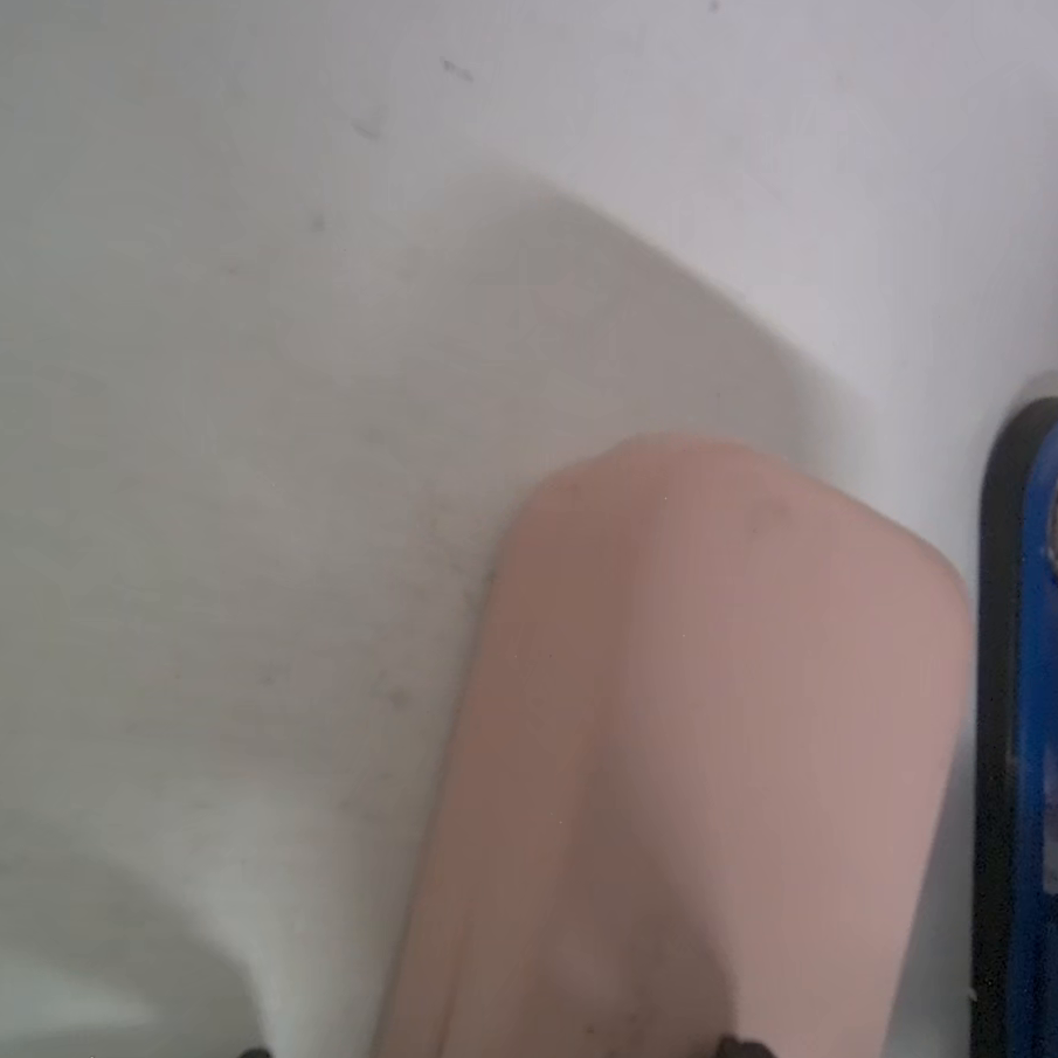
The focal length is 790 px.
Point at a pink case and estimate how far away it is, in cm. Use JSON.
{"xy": [718, 691], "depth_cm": 9.0}
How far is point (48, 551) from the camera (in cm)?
8.1
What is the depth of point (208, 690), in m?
0.091
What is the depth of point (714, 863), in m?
0.092
